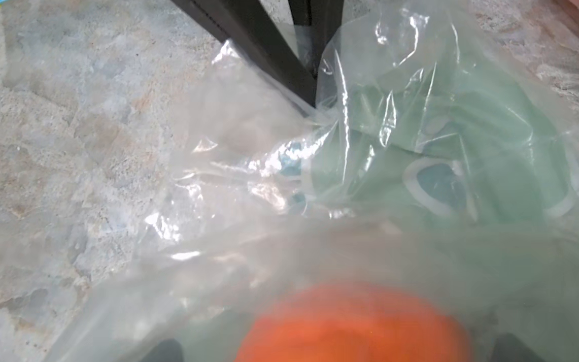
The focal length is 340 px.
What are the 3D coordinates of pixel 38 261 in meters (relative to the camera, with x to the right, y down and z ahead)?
(-0.112, 0.033, 0.172)

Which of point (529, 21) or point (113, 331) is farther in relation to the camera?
point (529, 21)

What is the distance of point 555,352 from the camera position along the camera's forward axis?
134 mm

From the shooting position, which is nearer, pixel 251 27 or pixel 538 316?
pixel 251 27

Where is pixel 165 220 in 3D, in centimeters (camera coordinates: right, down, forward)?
(-5.8, 1.7, 17.5)

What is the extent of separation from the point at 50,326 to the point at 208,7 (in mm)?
138

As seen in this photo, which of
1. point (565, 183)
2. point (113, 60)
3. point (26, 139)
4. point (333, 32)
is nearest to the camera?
point (333, 32)

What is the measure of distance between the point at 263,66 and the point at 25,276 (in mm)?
138

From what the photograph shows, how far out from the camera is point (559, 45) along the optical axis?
21.2 cm

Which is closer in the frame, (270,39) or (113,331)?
(270,39)

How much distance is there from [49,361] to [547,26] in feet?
1.102

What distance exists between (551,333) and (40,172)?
25.4cm

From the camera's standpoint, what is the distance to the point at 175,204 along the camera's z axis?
0.177 metres

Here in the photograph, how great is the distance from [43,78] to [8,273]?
4.44 inches

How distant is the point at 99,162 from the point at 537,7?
1.016 ft

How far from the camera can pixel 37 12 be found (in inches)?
9.91

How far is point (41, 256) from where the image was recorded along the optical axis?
173 millimetres

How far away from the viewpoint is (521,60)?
0.681 ft

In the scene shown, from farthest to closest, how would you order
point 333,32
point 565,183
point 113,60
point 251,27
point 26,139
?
point 113,60 > point 26,139 > point 565,183 > point 333,32 > point 251,27

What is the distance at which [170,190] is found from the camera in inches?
7.14

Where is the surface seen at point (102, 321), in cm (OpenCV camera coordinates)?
(-7.7, 5.4, 15.8)

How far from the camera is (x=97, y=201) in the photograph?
0.184m

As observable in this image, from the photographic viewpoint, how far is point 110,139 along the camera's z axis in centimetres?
20.0
